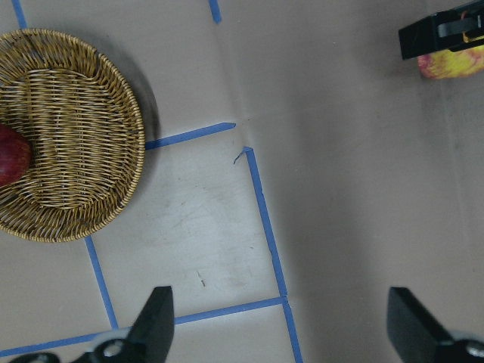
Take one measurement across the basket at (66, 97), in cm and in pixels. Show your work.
Real size ≈ 23.1 cm
Edge pixels: (72, 36), (72, 240)
Size in pixels = 240 − 36 = 204 px
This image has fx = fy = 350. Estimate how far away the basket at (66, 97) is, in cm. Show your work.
Depth = focal length × real size / size in pixels = 350 × 23.1 / 204 = 39.6 cm
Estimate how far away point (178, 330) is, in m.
0.47
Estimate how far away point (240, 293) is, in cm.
46.1
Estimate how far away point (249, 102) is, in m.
0.42
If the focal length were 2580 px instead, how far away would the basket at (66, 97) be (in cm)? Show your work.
Depth = focal length × real size / size in pixels = 2580 × 23.1 / 204 = 292.1 cm
